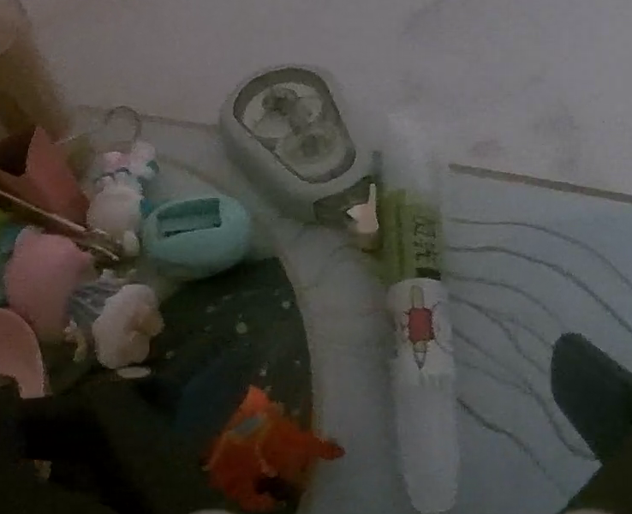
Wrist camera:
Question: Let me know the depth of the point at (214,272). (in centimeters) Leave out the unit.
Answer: 21.2

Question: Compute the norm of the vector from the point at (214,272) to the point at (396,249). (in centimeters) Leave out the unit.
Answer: 6.2

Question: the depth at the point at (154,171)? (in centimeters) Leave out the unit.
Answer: 24.3

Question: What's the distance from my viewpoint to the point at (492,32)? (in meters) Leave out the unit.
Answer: 0.264

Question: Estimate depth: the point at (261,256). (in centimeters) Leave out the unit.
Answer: 21.8

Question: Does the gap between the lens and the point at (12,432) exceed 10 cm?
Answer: No.

